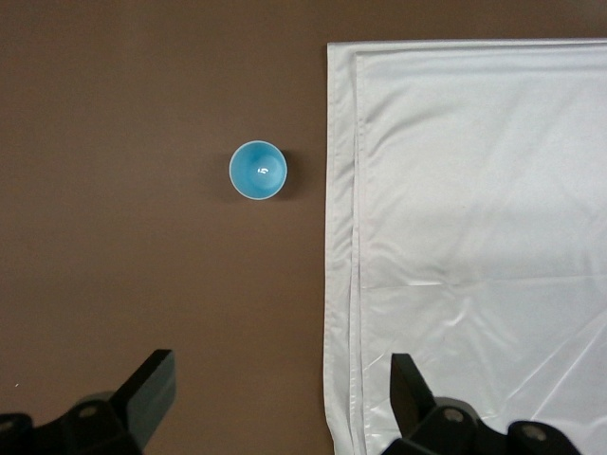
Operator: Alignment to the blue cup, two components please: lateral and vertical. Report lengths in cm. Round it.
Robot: Approximately 6 cm to the left and 13 cm up.
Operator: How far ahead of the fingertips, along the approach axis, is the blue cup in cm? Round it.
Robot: 41 cm more.
